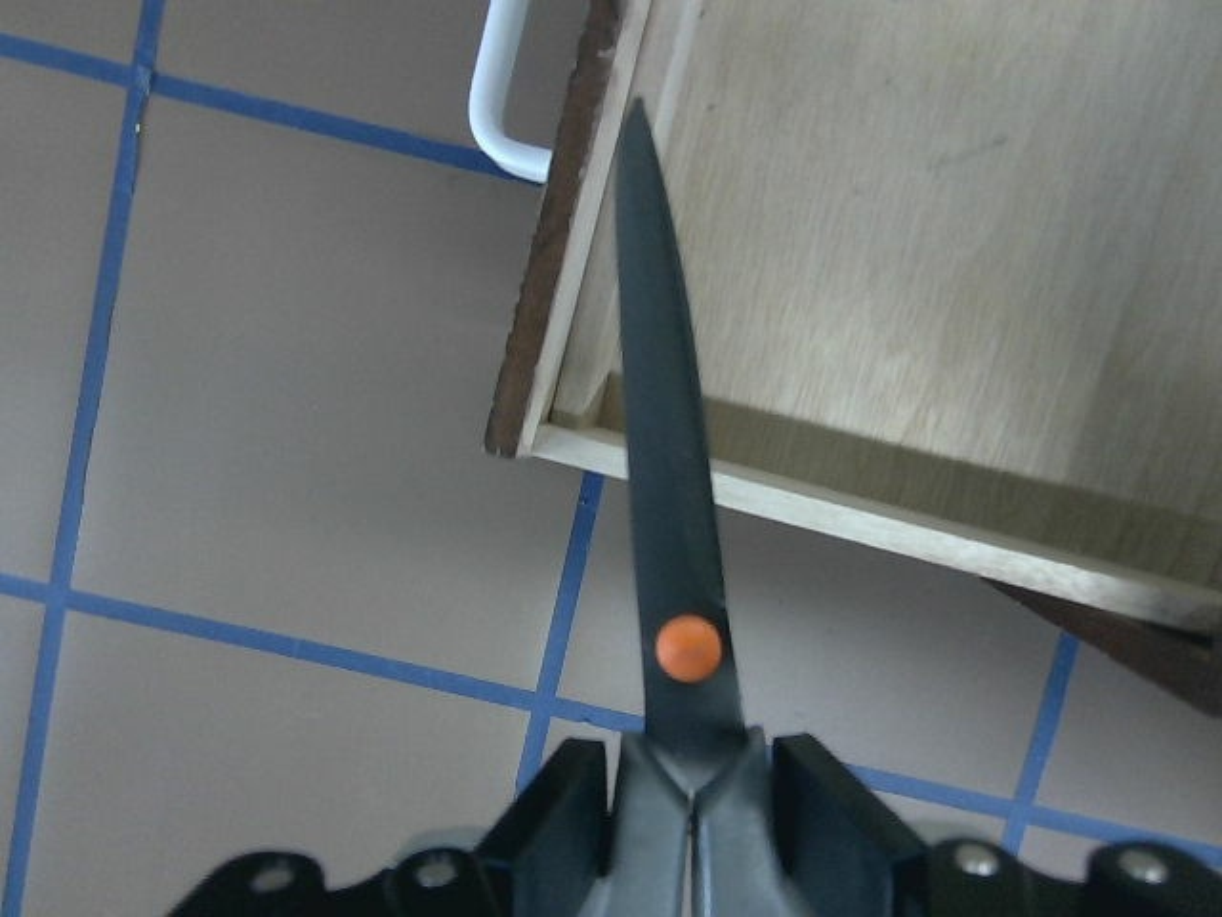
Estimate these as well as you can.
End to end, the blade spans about 12 cm.
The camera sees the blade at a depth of 14 cm.
